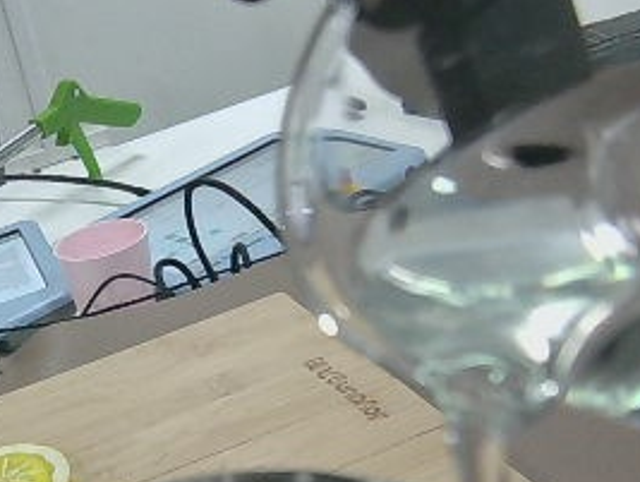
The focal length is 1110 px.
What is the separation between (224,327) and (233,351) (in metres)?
0.031

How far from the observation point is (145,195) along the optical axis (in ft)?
3.775

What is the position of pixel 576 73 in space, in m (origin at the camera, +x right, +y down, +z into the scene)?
(0.023, -0.015, 0.106)

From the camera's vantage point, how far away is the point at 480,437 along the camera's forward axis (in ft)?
0.453

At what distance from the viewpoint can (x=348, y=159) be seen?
114 millimetres

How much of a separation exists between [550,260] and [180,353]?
48.9cm

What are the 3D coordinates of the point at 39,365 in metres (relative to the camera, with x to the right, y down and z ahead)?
(-0.159, 0.070, 0.618)

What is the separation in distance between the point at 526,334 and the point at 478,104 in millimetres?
22

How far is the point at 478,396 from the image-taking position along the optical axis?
12.1 centimetres

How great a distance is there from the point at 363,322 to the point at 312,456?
0.370 m

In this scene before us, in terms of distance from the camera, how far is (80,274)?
33.51 inches

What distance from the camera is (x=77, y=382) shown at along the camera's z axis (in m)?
0.571

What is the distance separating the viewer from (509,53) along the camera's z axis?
0.108 m

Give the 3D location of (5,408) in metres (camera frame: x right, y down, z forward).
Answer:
(-0.161, 0.086, 0.556)

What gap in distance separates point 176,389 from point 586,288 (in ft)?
1.506

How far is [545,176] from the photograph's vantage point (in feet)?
0.352

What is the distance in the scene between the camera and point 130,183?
1.213 meters

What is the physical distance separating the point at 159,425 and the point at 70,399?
64mm
